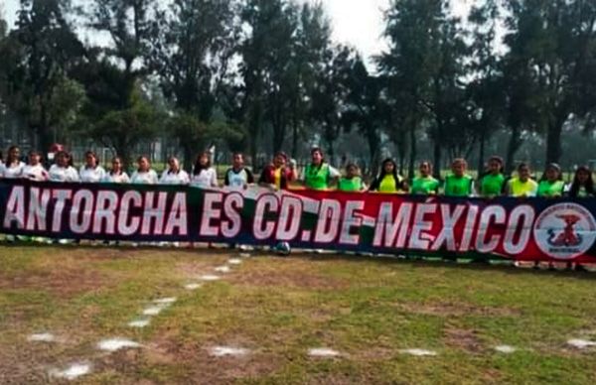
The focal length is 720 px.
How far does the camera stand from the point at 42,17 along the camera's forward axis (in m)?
55.8

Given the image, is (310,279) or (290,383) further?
(310,279)

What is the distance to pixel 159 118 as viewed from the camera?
177 ft

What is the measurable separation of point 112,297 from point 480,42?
50.0m

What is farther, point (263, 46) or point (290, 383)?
point (263, 46)

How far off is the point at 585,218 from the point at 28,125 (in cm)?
5447

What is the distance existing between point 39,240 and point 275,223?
15.3 feet

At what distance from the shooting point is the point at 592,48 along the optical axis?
51.7 metres

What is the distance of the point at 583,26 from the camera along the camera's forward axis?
171ft

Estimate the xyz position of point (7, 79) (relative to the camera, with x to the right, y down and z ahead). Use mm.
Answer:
(-23065, -8950, 57469)

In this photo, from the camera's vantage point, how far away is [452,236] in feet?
41.2

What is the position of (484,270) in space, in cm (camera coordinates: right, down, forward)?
(298, 125, 1159)

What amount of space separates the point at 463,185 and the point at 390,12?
43.9m

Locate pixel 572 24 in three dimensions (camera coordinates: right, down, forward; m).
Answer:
(19.75, -12.11, 52.06)

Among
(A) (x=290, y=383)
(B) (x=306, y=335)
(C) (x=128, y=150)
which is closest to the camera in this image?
(A) (x=290, y=383)

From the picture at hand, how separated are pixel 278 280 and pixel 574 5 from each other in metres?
48.9

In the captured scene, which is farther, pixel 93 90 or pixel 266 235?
pixel 93 90

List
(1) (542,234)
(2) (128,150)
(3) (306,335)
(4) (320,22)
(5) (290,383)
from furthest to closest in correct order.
(4) (320,22)
(2) (128,150)
(1) (542,234)
(3) (306,335)
(5) (290,383)

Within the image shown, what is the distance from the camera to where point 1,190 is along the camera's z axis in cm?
1384

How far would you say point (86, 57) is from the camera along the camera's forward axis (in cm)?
5722

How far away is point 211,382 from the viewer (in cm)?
548

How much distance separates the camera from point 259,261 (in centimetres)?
1179

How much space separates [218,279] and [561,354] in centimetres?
500
